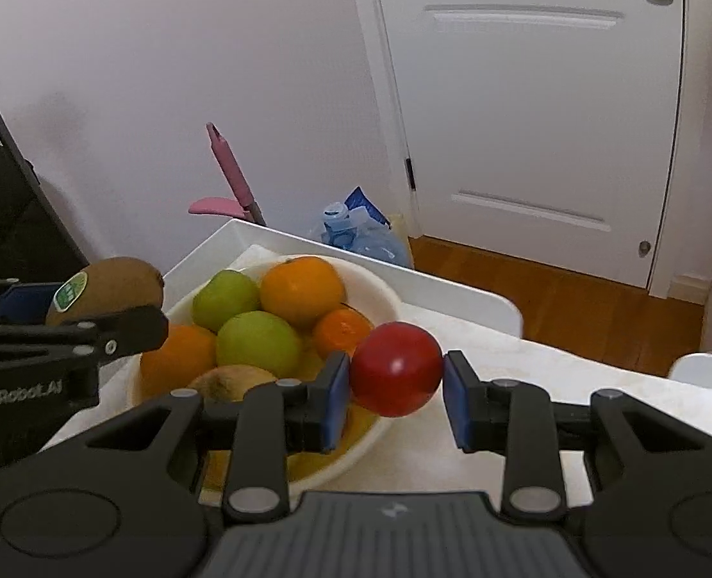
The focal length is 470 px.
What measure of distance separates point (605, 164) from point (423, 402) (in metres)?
1.126

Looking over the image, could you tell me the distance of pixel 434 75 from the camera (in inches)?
45.55

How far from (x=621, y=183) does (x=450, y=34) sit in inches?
22.54

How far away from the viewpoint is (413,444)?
27.5 centimetres

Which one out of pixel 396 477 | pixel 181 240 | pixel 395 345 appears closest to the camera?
pixel 395 345

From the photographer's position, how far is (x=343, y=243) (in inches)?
39.45

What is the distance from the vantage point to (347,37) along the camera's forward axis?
3.701 feet

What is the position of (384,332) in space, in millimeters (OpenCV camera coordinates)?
(9, 13, 143)

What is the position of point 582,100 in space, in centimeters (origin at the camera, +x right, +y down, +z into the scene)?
(52.7, -43.5, 96.4)

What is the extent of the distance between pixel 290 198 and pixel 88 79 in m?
0.590

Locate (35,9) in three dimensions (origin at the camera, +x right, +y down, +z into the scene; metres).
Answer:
(-0.520, -0.420, 0.530)

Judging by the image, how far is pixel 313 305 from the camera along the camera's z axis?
31.9cm

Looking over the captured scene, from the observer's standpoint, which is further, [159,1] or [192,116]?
[192,116]

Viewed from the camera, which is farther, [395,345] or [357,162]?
[357,162]

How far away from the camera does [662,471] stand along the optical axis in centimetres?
5.7

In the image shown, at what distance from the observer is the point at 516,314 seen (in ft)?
0.964

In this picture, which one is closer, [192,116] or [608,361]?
[192,116]

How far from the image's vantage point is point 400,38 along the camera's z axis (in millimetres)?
1133

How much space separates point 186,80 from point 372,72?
0.607 meters

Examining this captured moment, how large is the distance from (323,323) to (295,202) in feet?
2.944

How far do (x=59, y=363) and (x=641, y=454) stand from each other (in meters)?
0.145

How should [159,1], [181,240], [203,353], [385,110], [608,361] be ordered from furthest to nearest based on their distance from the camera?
[385,110] > [608,361] > [181,240] > [159,1] > [203,353]

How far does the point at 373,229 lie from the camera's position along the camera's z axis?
1035mm
